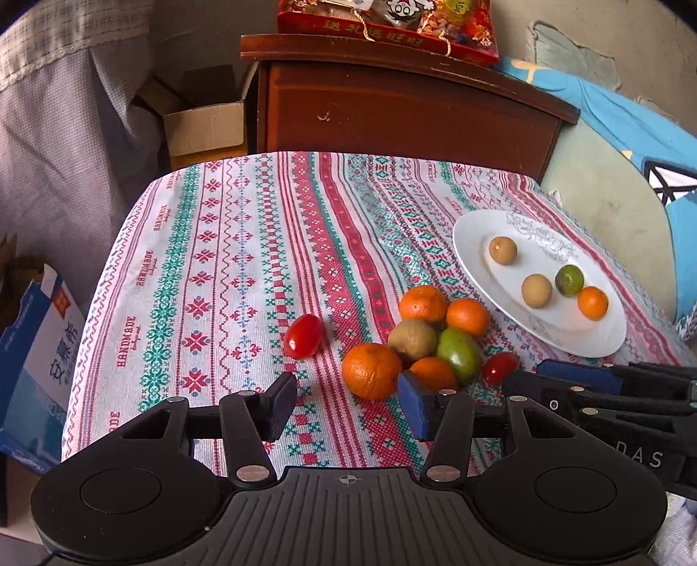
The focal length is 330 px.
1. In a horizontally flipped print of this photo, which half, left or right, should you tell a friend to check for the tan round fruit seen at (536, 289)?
Left.
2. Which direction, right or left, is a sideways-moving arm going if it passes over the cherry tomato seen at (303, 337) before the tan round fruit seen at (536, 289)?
Right.
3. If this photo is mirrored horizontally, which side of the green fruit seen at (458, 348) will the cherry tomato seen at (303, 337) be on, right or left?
Right.
